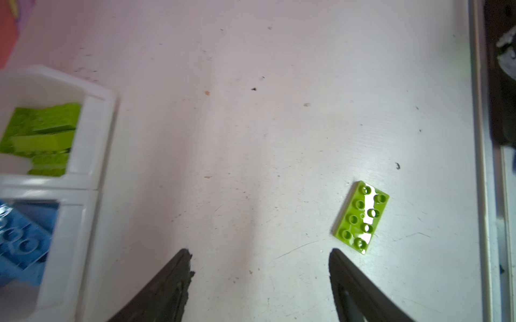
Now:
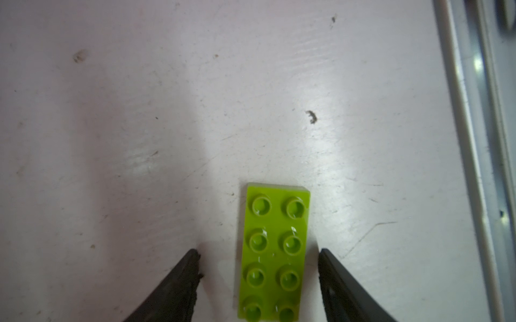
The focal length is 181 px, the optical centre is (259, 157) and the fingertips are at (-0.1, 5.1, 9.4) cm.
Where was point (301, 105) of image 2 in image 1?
[393, 159]
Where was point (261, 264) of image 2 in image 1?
[357, 216]
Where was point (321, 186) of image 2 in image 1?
[393, 199]
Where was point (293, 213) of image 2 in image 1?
[379, 200]
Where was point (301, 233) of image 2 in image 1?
[380, 212]
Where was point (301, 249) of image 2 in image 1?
[377, 220]
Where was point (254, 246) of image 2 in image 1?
[357, 206]
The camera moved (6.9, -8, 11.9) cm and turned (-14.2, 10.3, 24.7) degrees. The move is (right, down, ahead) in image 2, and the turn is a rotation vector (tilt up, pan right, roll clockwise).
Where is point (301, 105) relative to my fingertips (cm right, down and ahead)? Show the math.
Same point in image 1: (393, 159)
Lens distortion: small, but non-square pixels can throw off triangulation
Depth ~ 9.6 cm
Right of the camera ~ 2.2 cm
Down from the camera ~ -2.6 cm
From the fingertips = (right, down, depth) - fingertips = (2.2, -2.6, 9.6) - (-0.1, 5.1, 9.4) = (2.3, -7.7, 0.2) cm
Would the fingertips close on that exact spot? no
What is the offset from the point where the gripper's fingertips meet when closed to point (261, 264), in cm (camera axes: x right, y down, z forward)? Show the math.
Same point in image 1: (357, 216)
Lens distortion: small
Without the rotation = (357, 216) rotated by (14.2, -10.3, -24.7) degrees = (322, 133)
Disparity in y = 133 - 264 = -131 px
Pixels from centre = 133 - 157 = -24 px
Depth = (focal length * move down - pixels from centre * move ahead) / disparity = (181 * (-8) - (-24) * 11.9) / (-131) = (-1448 - (-285.6)) / (-131) = -1162.4 / (-131) = 8.9 cm
Right of the camera ~ 0.1 cm
Down from the camera ~ 4.9 cm
From the fingertips = (right, down, depth) - fingertips = (0.1, 4.9, 8.9) - (-0.1, 5.1, 9.4) = (0.2, -0.2, -0.5) cm
Would the fingertips close on that exact spot? yes
